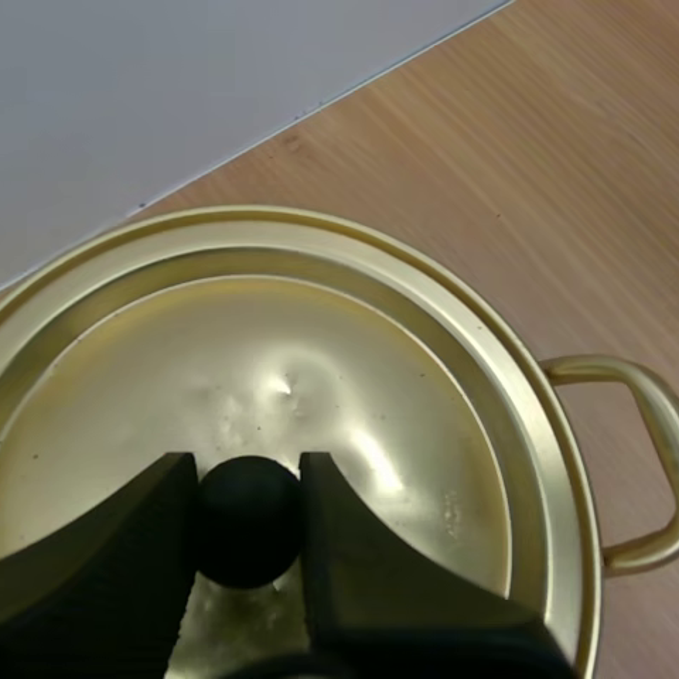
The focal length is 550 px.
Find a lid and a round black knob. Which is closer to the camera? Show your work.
Lid: at (215, 333), depth ≈ 14.5 cm
Round black knob: at (249, 495), depth ≈ 11.6 cm
Comparison: 11.6 < 14.5
Answer: round black knob
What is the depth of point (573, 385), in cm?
22.3
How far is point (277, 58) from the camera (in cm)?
25.2
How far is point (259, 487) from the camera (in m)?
0.117
